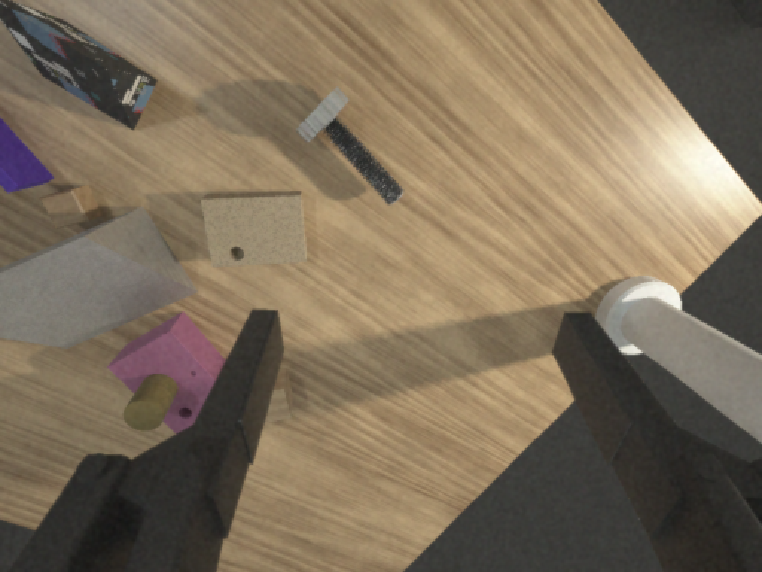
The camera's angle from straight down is 23°.
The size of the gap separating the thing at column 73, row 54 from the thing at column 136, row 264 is 6.1 cm.
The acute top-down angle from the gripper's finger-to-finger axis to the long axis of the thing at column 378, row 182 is 47°.
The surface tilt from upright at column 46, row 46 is 27°.
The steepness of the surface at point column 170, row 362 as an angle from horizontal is 0°.
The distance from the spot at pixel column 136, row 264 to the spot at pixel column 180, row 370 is 11.2 cm.
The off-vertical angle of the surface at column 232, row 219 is 90°.
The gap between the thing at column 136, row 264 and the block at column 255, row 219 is 3.3 cm.
